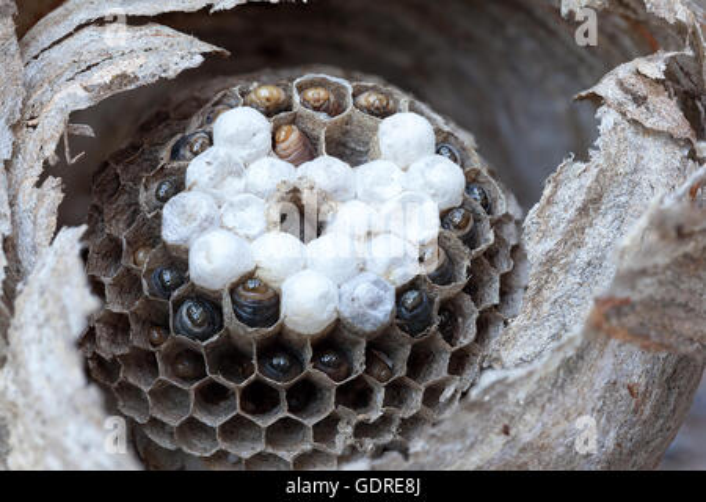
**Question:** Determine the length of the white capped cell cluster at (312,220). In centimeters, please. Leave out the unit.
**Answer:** 2.8

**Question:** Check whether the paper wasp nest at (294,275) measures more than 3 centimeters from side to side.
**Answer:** Yes

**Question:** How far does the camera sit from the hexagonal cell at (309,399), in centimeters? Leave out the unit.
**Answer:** 14.1

